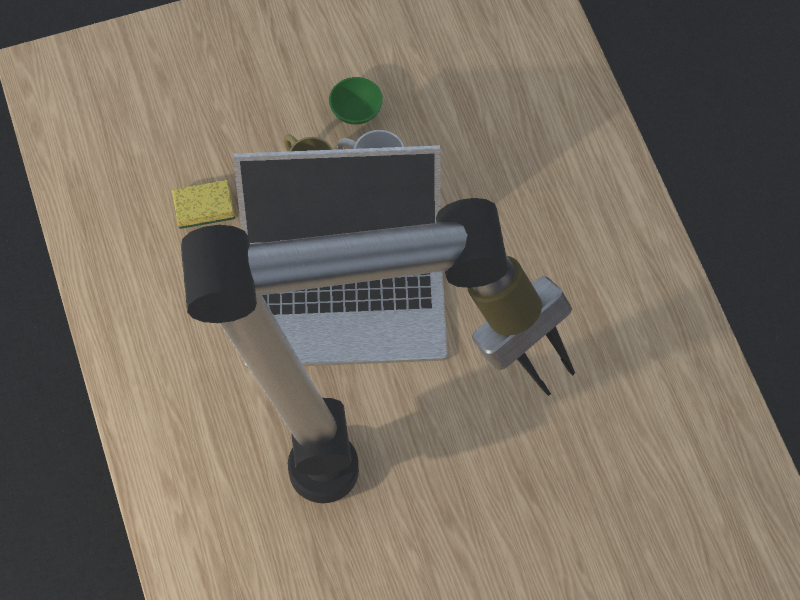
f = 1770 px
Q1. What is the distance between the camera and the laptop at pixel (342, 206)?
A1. 264 centimetres.

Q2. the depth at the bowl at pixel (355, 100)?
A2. 282 centimetres.

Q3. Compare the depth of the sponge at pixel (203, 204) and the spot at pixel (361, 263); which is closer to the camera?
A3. The spot at pixel (361, 263).

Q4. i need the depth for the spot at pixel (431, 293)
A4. 266 centimetres.

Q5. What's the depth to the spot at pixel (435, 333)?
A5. 263 centimetres.

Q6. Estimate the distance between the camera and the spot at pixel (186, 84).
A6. 284 centimetres.

